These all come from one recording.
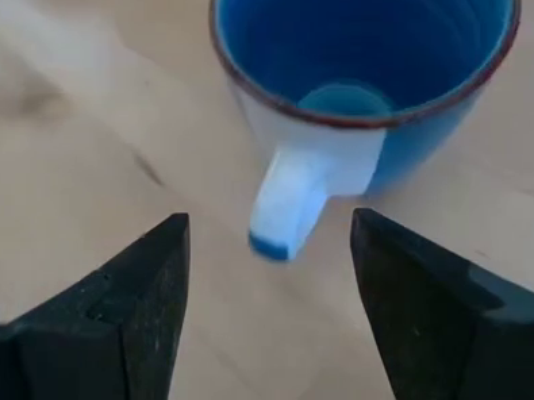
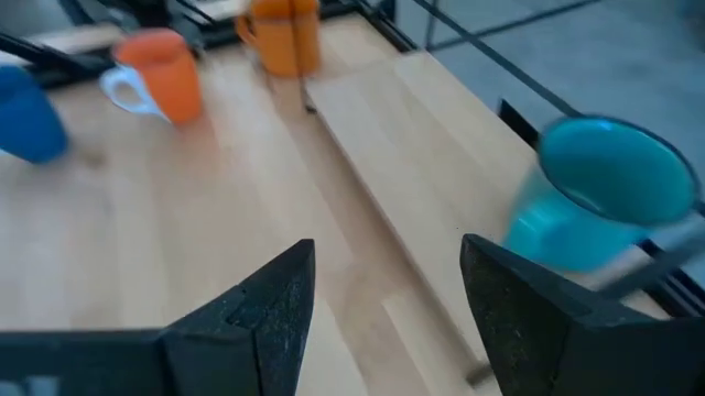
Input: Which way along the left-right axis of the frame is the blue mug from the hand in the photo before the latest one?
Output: right
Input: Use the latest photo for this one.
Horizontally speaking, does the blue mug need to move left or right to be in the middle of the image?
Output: left
